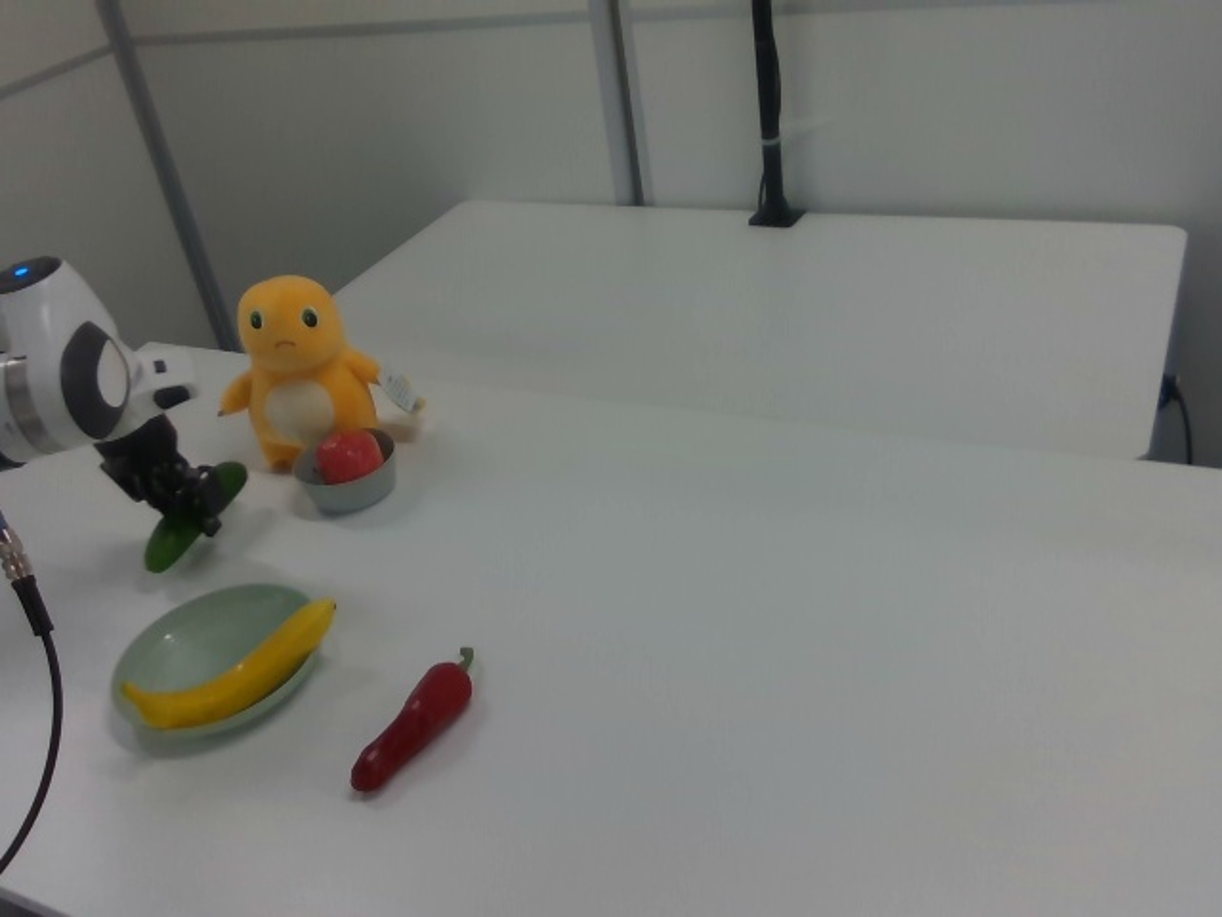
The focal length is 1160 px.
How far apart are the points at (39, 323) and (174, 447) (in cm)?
22.0
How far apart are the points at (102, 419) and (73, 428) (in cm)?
2.6
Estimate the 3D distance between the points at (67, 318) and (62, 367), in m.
0.062
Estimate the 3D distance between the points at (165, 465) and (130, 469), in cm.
3.4
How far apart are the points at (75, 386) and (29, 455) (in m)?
0.081
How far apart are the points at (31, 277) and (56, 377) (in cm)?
10.5
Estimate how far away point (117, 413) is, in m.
1.036
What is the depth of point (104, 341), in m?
1.036
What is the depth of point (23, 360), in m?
0.992
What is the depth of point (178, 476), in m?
1.197
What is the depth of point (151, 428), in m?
1.158
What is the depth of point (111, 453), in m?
1.154
